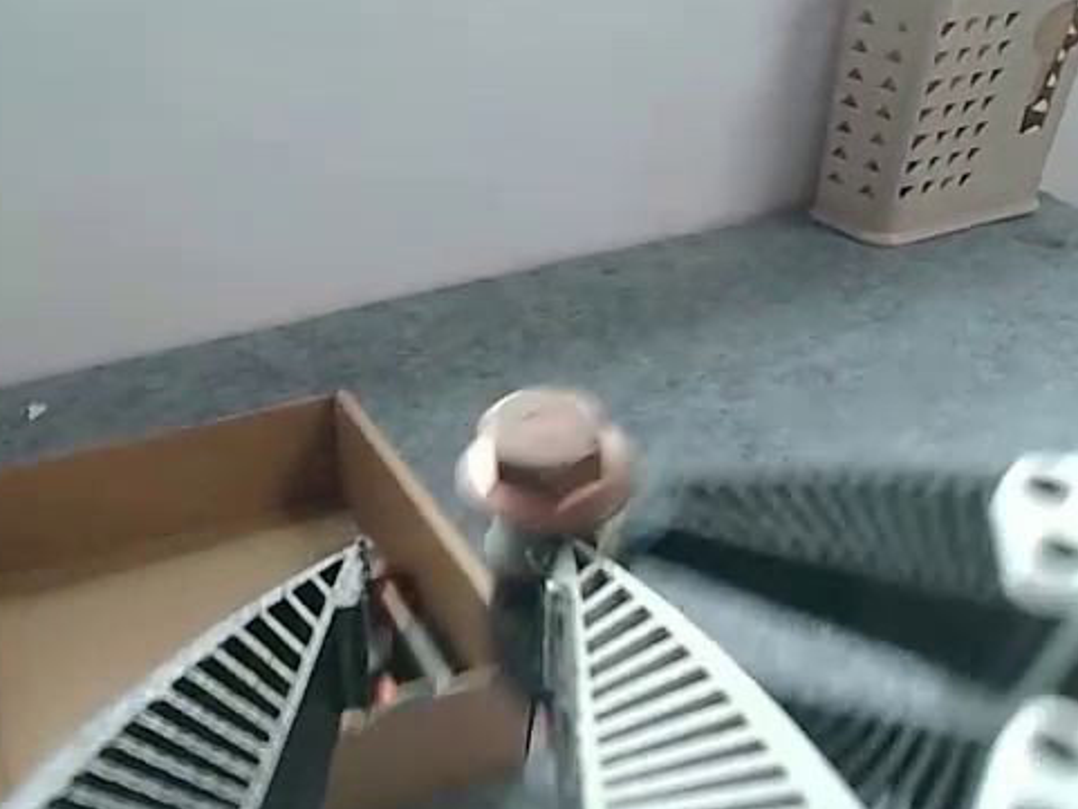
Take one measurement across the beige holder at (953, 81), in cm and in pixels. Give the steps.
True span ≈ 14.2 cm
Edges: (836, 72), (1062, 108)
Span in the image = √((1062 − 836)² + (108 − 72)²) = 229 px
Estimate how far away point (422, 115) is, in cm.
51.3
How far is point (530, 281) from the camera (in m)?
0.544
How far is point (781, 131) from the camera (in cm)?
62.2
